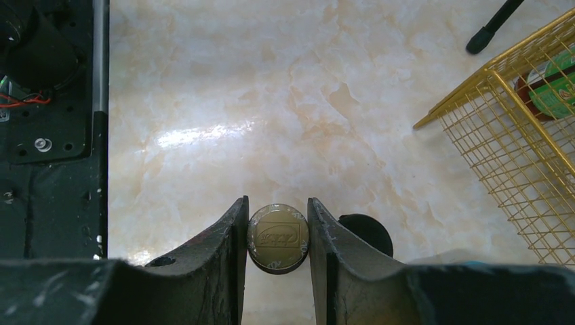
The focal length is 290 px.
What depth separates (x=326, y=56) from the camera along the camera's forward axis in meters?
0.327

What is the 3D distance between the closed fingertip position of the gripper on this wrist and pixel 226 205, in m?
0.141

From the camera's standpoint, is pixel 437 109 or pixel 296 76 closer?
pixel 437 109

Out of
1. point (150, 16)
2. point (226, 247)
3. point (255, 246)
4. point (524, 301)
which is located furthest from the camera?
point (150, 16)

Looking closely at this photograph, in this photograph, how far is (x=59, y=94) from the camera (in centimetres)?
28.9

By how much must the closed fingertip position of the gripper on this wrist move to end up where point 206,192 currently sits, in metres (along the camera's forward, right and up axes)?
(0.131, -0.074, -0.006)

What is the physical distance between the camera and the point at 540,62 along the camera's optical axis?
26.1cm

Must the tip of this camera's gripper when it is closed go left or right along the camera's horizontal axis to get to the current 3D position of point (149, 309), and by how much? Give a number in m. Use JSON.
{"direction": "left", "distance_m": 0.018}

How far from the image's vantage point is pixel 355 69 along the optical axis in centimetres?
32.5

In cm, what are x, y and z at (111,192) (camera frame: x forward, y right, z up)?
(27.6, -16.7, -2.7)

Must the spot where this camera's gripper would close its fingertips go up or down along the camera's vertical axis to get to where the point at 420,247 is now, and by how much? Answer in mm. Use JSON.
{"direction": "down", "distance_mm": 58}

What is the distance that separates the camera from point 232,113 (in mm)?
304

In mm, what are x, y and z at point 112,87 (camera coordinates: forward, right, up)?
(305, -184, 81)

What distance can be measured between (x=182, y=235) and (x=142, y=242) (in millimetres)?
36

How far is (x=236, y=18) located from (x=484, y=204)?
0.333m

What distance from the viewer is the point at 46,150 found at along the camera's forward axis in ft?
0.896

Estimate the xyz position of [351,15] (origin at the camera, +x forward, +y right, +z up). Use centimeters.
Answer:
(34.4, 7.5, 17.6)

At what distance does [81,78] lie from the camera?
0.969 ft

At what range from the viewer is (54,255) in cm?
25.5

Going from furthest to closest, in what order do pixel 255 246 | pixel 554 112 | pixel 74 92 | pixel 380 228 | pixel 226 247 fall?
pixel 74 92 > pixel 554 112 > pixel 380 228 > pixel 255 246 > pixel 226 247

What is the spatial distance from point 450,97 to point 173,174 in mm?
258

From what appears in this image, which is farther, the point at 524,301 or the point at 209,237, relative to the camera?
the point at 209,237

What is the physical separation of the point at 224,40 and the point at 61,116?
18.2 centimetres

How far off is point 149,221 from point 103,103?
0.437ft

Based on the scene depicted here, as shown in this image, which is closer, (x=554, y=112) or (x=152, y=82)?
(x=554, y=112)

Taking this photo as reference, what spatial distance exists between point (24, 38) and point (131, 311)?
0.296 metres

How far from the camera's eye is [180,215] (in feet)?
0.896
